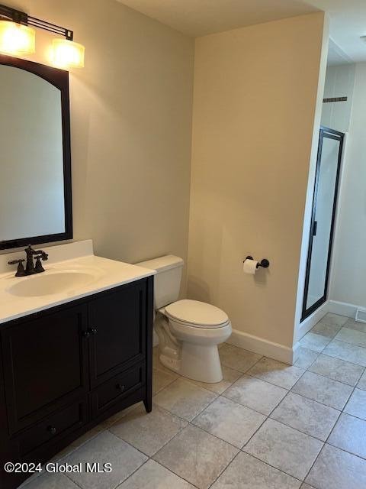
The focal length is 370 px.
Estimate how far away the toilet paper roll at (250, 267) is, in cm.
274.8
